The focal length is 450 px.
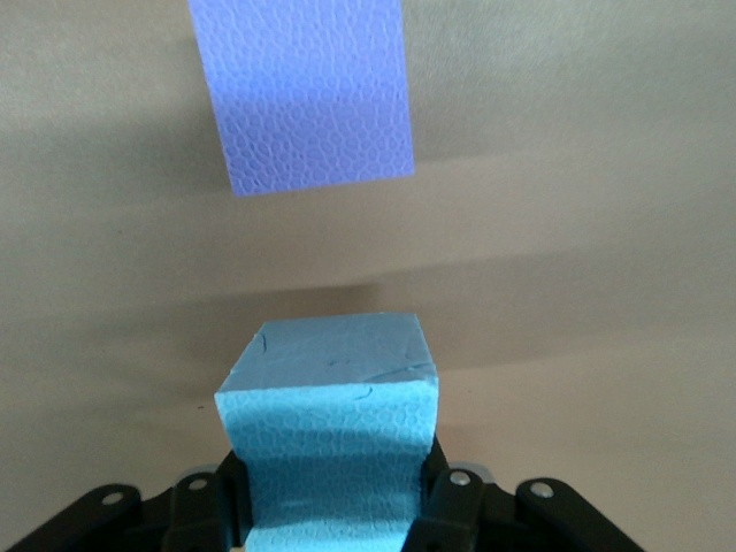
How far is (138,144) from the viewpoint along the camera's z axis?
195mm

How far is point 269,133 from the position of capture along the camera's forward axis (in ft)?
0.438

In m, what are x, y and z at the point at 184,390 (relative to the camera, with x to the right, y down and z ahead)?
(-0.104, 0.063, 0.248)

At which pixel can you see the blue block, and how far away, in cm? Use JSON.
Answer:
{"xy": [330, 435], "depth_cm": 13.2}

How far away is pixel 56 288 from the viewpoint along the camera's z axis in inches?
8.72

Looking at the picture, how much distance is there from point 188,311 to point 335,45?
0.516ft

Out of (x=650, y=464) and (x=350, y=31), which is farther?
(x=650, y=464)

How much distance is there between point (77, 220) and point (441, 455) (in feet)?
0.636

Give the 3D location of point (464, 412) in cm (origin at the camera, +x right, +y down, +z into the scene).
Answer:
(5.4, 7.8, 25.9)

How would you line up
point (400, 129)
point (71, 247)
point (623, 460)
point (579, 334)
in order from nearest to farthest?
point (400, 129)
point (71, 247)
point (579, 334)
point (623, 460)

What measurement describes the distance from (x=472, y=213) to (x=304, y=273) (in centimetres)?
8.7

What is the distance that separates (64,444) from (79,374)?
0.179 ft

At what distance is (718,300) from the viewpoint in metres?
0.233

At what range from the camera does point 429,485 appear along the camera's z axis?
0.422 feet

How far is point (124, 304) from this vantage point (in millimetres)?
226

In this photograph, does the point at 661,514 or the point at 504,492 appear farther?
the point at 661,514

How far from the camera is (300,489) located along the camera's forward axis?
0.138 metres

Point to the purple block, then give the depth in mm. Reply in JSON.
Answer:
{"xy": [305, 91], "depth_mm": 128}

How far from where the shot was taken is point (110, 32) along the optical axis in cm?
17.8
